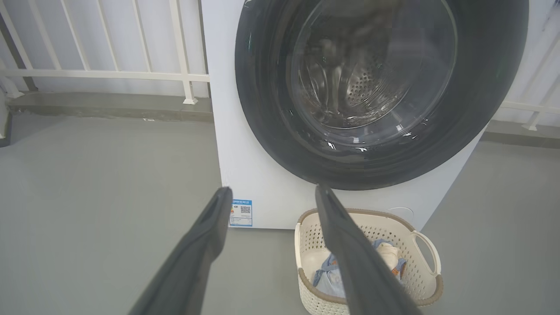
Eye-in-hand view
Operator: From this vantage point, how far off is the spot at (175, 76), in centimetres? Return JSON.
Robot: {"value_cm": 116.3}
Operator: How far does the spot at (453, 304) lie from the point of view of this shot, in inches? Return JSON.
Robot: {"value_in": 19.4}
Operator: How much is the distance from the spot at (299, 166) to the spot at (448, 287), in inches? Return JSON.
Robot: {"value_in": 19.5}
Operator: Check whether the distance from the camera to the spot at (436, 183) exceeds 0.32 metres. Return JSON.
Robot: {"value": true}
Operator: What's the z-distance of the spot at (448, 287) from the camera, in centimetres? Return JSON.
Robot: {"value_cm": 52.5}
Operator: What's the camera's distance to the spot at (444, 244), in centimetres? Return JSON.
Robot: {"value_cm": 63.0}
